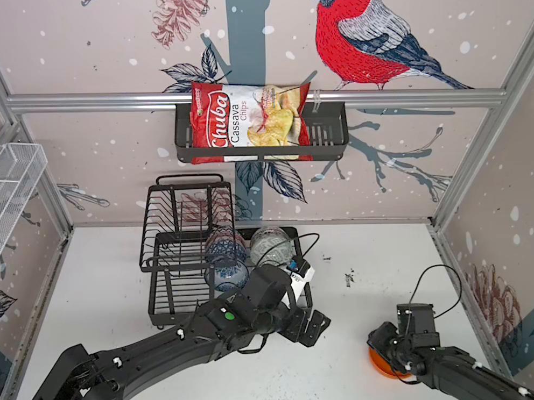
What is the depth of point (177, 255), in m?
0.907
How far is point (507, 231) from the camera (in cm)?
95.2
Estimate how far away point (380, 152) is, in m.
1.122
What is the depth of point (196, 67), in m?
0.940
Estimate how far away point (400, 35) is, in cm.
89.0
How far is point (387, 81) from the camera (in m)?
0.966
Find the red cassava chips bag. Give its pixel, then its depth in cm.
(223, 115), 90.5 cm
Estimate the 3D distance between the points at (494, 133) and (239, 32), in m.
0.707
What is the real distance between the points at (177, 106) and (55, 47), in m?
0.307
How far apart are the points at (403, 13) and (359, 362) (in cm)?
79.6
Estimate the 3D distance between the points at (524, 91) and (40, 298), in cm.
136.6
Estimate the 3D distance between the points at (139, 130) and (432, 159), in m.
0.828
